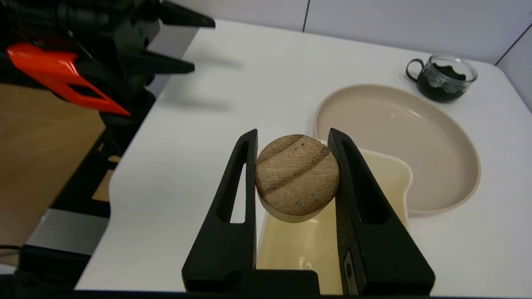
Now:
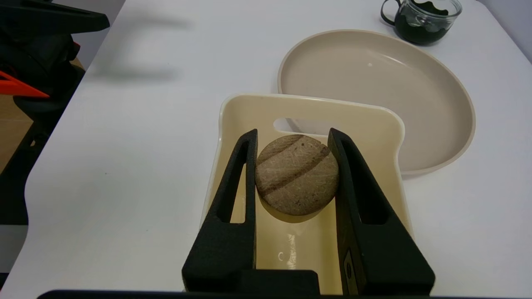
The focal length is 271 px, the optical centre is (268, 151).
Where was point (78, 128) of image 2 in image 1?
[151, 143]
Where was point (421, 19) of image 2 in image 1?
[441, 81]
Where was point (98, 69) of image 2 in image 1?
[168, 96]
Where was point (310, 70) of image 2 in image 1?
[340, 115]
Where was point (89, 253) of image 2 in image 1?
[156, 242]
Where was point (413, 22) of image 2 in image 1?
[433, 82]
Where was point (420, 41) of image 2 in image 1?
[440, 99]
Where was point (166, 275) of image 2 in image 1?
hidden
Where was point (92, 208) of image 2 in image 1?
[159, 207]
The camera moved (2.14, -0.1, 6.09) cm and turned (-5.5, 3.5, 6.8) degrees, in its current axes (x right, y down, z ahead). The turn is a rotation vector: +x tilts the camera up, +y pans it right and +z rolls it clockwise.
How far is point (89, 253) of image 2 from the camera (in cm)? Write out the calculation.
In image 1: (156, 242)
Lens distortion: small
Corrected for the turn = (156, 242) rotated by (5.5, -3.5, -6.8) degrees = (150, 229)
Shift in x = 150 − 89 = 61 px
Pixels from centre = 150 − 268 = -118 px
Depth = (focal length × move right − pixels from centre × move ahead) ÷ shift = (271 × 2.14 − (-118) × 6.09) ÷ 61 = (579.94 − (-718.62)) ÷ 61 = 1298.56 ÷ 61 = 21.3 cm
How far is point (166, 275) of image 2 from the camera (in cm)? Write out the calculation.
In image 1: hidden, so can't triangulate
Depth ≈ 20.5 cm
